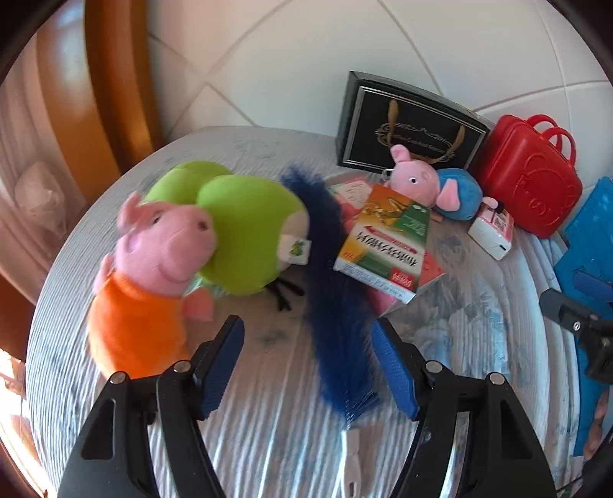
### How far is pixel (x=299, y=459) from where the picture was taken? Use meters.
Roughly 0.163 m.

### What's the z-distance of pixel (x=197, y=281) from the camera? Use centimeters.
It's 25.0 cm away.

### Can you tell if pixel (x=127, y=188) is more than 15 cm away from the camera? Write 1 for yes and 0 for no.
1

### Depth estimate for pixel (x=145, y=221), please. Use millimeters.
About 156 mm.

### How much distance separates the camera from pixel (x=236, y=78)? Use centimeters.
About 40.6 cm.

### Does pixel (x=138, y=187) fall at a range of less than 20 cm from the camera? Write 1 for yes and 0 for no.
0

